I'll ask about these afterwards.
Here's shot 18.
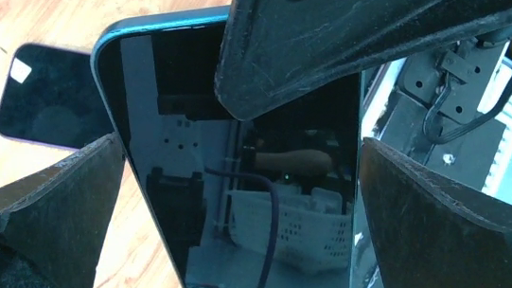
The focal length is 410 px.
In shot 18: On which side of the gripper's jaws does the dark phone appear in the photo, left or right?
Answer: left
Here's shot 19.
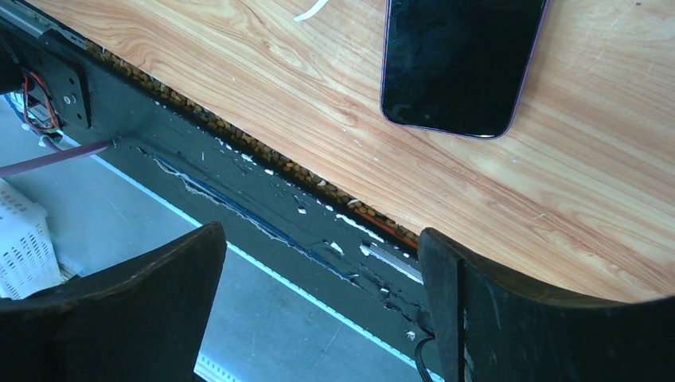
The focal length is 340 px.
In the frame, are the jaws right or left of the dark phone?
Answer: left
